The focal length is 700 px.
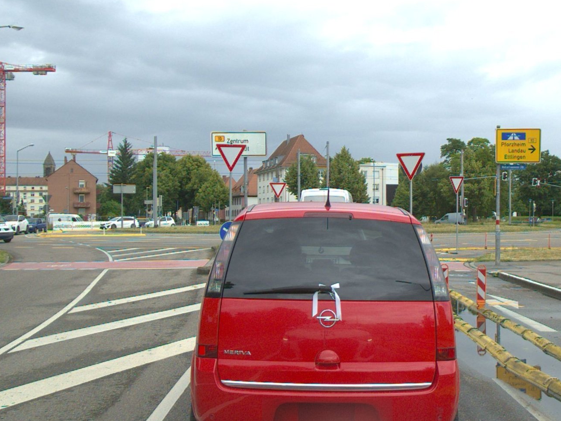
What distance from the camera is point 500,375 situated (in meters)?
22.9

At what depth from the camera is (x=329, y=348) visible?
3870mm

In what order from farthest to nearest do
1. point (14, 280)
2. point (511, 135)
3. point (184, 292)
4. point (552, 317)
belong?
point (511, 135) > point (14, 280) > point (184, 292) > point (552, 317)

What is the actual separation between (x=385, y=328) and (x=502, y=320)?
283 inches

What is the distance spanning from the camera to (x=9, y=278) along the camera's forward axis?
20.0 metres

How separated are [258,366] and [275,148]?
1942 centimetres

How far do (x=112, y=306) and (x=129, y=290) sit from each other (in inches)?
117

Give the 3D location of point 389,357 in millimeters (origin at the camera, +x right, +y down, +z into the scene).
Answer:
(607, 780, 3854)

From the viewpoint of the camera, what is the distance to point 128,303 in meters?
12.9

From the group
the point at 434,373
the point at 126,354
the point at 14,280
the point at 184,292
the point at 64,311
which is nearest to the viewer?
the point at 434,373

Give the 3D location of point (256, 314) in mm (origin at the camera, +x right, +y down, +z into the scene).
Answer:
(-134, 556, 3945)

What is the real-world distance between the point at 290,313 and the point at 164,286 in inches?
489

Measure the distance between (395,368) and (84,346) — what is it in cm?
576

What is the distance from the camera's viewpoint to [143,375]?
22.8 feet

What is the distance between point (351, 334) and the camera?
389 cm

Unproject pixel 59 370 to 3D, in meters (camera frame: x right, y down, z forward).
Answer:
(-2.24, 1.55, 7.27)

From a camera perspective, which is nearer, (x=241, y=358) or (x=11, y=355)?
(x=241, y=358)

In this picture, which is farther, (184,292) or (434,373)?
(184,292)

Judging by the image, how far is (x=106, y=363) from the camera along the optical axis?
24.2ft

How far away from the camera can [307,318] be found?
389cm

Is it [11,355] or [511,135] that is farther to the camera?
[511,135]

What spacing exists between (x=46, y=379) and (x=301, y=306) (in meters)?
4.00

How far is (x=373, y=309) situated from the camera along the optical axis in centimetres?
390
